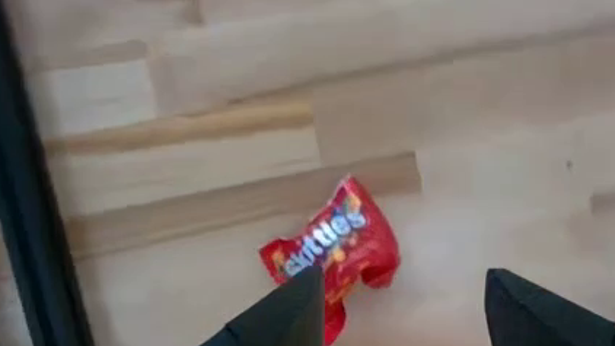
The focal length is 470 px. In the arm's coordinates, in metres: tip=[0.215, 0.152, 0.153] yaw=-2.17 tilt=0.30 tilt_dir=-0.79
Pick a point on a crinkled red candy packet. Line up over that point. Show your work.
Crinkled red candy packet: pixel (346, 243)
Spot straight below the gripper: (369, 227)
Gap right in the picture ≈ -0.013 m
Gap up in the picture ≈ -0.008 m
Picture right, in the arm's axes = (cos(yaw), sin(yaw)) = (cos(-2.17), sin(-2.17)) = (-0.564, -0.826)
Picture up, in the arm's axes = (-sin(yaw), cos(yaw)) = (0.826, -0.564)
Move = gap right * picture right + gap up * picture up = -0.013 * (-0.564, -0.826) + (-0.008) * (0.826, -0.564) = (0.001, 0.015) m
Goal = tip + move = (0.215, 0.152) + (0.001, 0.015) = (0.216, 0.167) m
Length of the move = sqrt(0.001^2 + 0.015^2) = 0.015 m
Lined up before the move (within 0.02 m)? 0.015 < 0.02, so yes
